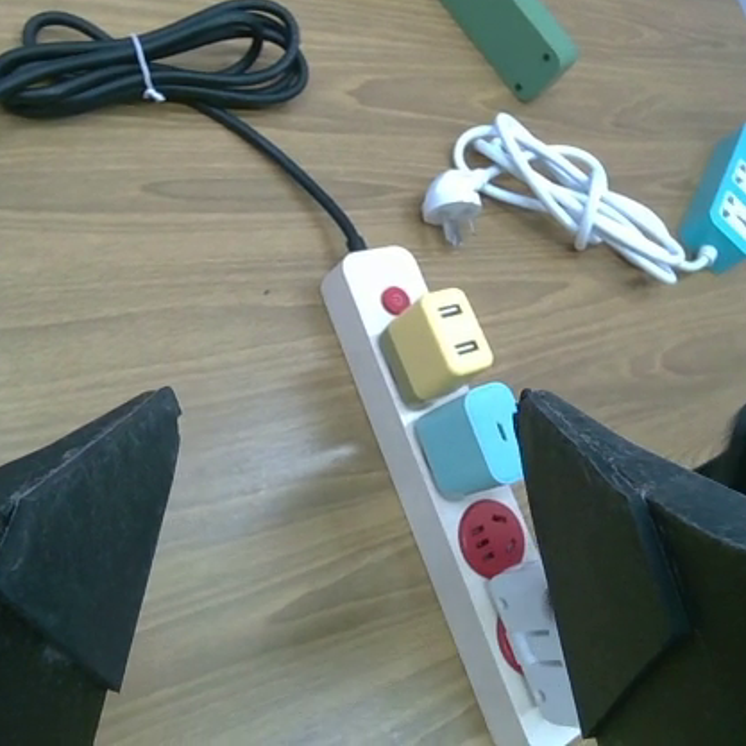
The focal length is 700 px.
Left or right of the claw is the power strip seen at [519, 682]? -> Right.
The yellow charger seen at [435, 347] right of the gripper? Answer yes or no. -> Yes.
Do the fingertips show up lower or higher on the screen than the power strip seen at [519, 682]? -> Higher.
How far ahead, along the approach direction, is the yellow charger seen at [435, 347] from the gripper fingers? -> 103 millimetres.
